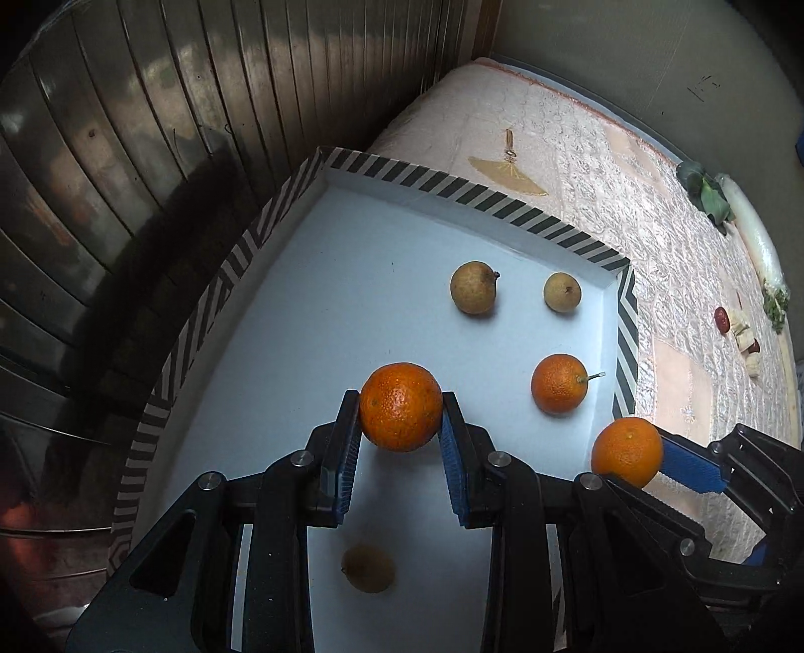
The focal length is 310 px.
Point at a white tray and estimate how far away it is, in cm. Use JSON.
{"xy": [353, 296], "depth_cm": 17.3}
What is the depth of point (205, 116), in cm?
11.5
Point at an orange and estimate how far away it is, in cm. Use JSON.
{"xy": [400, 398], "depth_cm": 10.2}
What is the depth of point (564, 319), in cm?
17.7
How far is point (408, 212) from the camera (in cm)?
19.9
